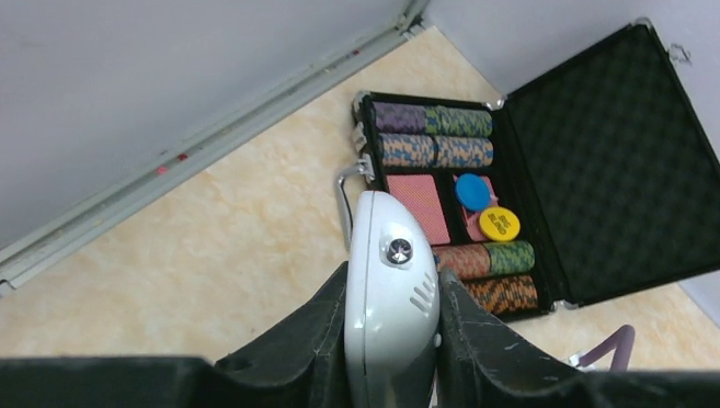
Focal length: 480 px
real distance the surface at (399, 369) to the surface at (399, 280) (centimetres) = 2
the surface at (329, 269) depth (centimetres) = 51
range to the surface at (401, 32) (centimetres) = 74
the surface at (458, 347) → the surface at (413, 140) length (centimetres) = 49
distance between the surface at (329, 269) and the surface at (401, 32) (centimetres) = 42
